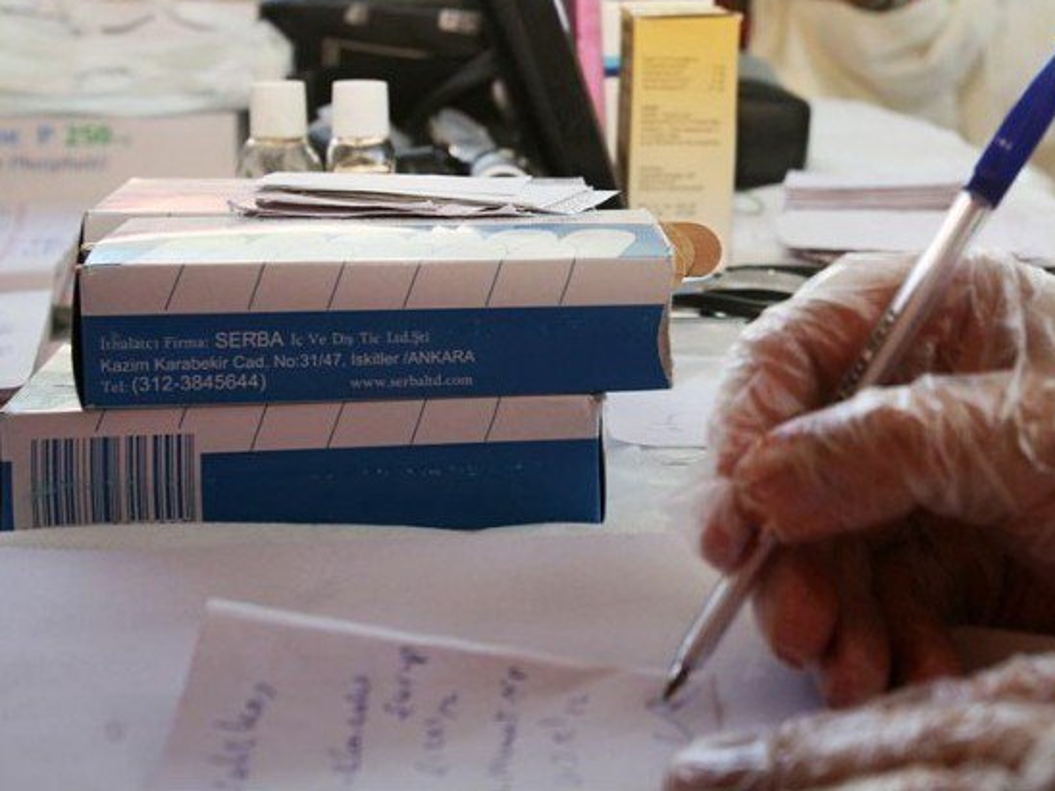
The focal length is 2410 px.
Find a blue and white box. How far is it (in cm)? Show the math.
Pixel: (374, 308)
Edge pixels: (79, 314), (669, 303)
Span in pixels = √((669 - 79)² + (314 - 303)²) = 590 px
True span ≈ 13.7 cm
Depth = focal length × true span / span in pixels = 2410 × 13.7 / 590 = 56.0 cm
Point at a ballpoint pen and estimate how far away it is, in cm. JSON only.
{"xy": [905, 318], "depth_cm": 51.5}
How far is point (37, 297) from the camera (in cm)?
76.2
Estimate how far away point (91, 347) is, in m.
0.551
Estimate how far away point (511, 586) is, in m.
0.544
